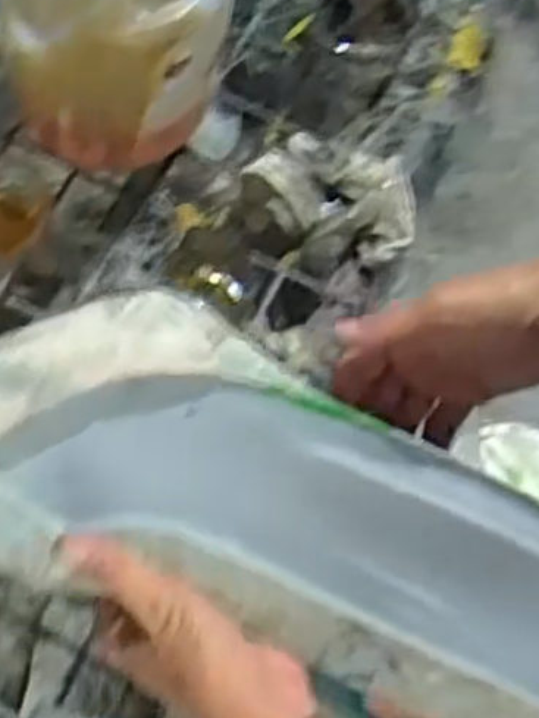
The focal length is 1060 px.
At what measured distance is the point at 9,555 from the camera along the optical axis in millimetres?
513

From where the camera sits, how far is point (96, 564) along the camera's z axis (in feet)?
1.65

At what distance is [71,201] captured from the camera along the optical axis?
0.76 meters

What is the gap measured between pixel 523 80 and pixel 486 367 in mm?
1242

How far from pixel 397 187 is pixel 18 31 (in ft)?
0.94

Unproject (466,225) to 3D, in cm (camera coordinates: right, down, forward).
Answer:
(29.6, -20.6, 164.6)

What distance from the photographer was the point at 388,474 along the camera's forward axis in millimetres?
543

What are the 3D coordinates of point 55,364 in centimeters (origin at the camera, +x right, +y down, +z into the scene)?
(-10.2, 0.3, 50.5)

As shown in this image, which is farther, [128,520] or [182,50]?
[182,50]

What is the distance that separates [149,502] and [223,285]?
0.23 metres

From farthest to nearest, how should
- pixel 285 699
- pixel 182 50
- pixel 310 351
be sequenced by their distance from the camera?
pixel 310 351, pixel 182 50, pixel 285 699

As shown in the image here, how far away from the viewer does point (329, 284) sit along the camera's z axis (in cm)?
75.7

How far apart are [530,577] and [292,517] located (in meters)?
0.12

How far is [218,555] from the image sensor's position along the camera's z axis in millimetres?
536

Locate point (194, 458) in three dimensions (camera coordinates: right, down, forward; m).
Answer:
(-0.037, 0.048, 0.531)

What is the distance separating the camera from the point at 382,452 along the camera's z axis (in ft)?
1.78

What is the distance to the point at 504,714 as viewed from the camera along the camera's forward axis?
548mm

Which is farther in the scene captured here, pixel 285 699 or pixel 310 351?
pixel 310 351

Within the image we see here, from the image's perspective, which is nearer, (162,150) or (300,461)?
(300,461)

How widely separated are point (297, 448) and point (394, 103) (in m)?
0.38

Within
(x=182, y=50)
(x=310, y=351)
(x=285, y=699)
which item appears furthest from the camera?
(x=310, y=351)

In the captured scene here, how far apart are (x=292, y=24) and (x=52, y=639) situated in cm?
49.5

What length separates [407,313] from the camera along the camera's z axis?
572mm
